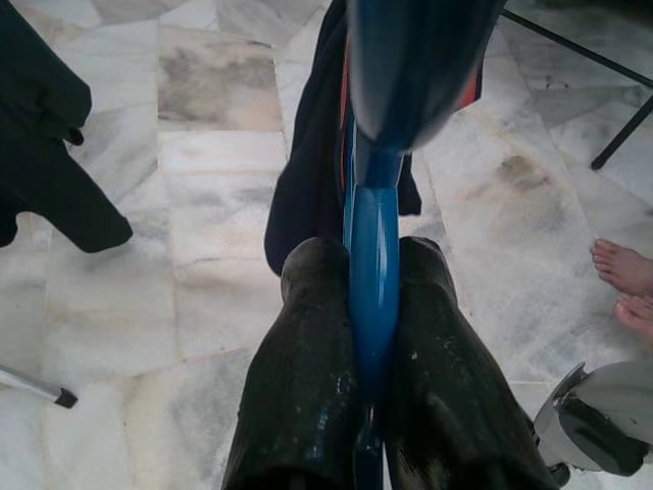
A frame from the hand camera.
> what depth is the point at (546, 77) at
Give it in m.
The depth is 1.037 m.
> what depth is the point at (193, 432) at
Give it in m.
The depth is 0.738 m.
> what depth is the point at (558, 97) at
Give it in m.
The depth is 1.013 m.
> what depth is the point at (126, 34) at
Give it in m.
The depth is 1.109 m.
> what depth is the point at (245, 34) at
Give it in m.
The depth is 1.104 m.
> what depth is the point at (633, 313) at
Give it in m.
The depth is 0.730 m.
